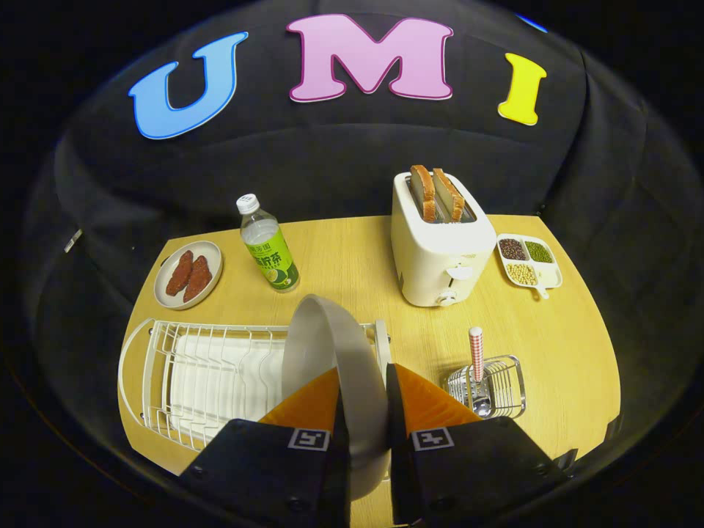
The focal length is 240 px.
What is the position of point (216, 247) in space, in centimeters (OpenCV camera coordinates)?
(-30.6, -4.5, 48.1)

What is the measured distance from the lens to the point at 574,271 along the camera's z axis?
389 mm

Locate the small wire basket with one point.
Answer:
(491, 385)

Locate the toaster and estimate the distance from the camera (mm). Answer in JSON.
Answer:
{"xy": [441, 249], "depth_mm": 270}

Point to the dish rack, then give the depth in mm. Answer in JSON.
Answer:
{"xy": [205, 374], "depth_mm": 309}

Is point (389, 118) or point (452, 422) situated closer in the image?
point (452, 422)

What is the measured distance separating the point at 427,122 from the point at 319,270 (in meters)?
0.437

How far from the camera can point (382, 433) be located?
0.076m

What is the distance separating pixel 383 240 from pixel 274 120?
1.231 feet

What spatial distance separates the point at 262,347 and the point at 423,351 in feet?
0.826

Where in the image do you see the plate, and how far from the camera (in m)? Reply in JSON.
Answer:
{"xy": [359, 381], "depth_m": 0.097}

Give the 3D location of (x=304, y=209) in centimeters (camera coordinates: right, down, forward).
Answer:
(-12.1, -15.9, 58.8)

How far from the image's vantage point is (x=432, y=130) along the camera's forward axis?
0.442m

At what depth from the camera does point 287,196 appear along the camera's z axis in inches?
21.66

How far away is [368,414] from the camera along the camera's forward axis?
82mm

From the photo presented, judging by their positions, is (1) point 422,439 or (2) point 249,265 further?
(2) point 249,265

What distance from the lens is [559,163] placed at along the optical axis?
50.4 centimetres

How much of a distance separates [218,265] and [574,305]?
760mm

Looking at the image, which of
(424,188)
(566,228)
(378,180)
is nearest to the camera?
(424,188)

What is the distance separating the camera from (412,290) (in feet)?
1.155

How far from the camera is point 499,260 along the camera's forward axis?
0.437 m

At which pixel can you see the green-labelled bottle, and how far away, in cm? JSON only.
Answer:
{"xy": [268, 249], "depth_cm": 33.2}

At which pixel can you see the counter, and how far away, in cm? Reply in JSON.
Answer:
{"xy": [352, 264], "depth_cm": 45.6}
